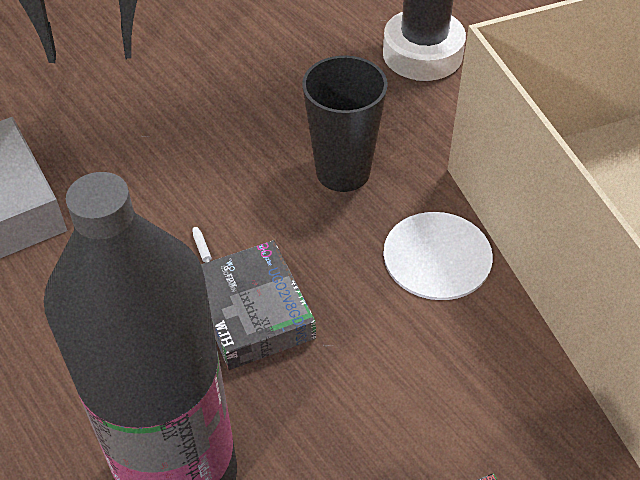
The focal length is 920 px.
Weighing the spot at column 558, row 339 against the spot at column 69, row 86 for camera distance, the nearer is the spot at column 558, row 339.
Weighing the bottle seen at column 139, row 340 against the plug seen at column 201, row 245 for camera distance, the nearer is the bottle.
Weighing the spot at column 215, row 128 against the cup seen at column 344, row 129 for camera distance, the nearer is the cup seen at column 344, row 129.
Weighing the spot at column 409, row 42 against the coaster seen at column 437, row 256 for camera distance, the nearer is the coaster seen at column 437, row 256.
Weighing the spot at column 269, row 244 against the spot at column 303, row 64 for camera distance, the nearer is the spot at column 269, row 244.
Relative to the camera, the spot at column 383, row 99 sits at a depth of 786 millimeters.
